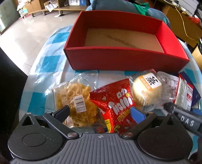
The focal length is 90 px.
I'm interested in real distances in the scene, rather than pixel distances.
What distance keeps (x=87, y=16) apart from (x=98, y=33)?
0.063m

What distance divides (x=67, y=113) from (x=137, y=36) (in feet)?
0.894

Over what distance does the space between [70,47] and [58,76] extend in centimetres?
6.9

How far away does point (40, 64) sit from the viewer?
0.685 ft

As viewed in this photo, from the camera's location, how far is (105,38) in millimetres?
236

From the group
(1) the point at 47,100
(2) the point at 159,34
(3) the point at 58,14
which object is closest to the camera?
(1) the point at 47,100

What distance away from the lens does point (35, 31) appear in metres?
0.725

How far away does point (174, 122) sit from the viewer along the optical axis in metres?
0.068

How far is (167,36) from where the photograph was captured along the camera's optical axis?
205 mm

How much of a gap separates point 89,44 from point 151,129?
8.93 inches

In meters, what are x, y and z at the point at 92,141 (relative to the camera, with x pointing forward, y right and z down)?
(0.054, -0.005, 0.037)

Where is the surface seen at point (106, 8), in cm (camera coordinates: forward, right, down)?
(20.8, 1.7, -22.7)

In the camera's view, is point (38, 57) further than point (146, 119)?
Yes

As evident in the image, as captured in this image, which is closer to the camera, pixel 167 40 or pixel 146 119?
pixel 146 119

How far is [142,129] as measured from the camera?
67 millimetres

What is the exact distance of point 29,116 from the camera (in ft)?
0.237

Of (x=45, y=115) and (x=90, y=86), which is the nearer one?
(x=45, y=115)

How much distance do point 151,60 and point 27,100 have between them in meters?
0.293

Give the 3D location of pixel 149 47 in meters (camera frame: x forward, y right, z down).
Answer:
(0.225, 0.138, -0.109)

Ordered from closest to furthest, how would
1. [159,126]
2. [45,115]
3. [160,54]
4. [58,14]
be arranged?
[159,126] → [45,115] → [160,54] → [58,14]

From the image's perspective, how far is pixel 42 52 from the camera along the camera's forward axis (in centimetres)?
22.7

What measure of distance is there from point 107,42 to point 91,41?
42mm

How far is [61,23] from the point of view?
73.9 centimetres
